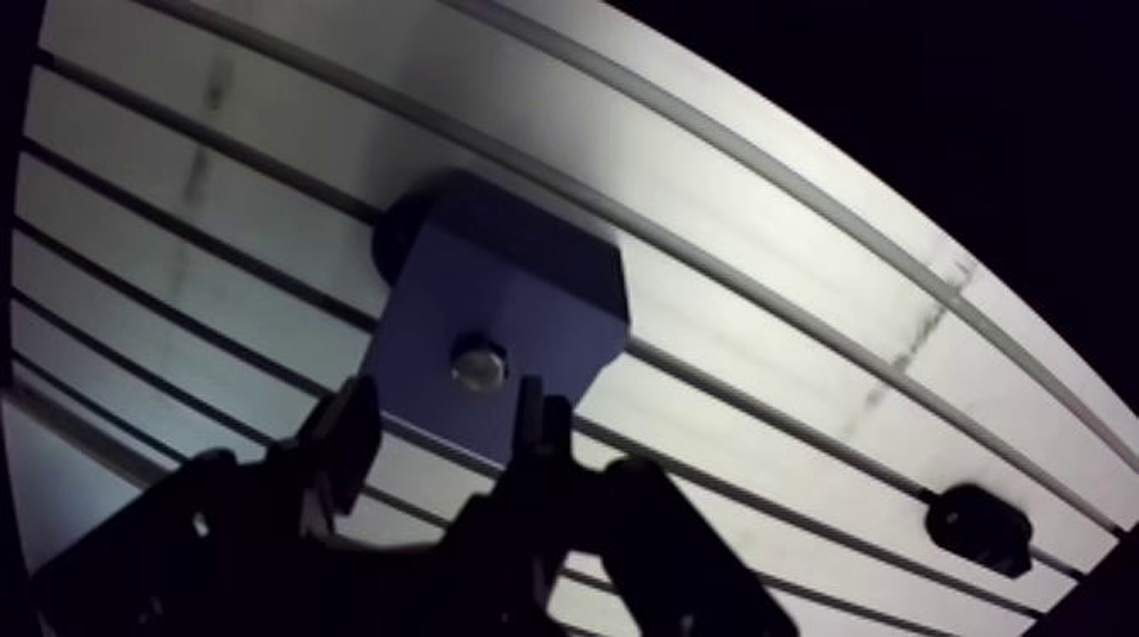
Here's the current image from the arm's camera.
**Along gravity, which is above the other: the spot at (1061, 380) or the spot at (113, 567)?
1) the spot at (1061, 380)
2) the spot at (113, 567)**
2

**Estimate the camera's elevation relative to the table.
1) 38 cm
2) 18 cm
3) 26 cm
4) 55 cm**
3

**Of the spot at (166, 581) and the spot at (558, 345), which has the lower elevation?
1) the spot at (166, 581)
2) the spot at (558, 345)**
2

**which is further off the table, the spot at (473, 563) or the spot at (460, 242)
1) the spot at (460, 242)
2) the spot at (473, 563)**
2

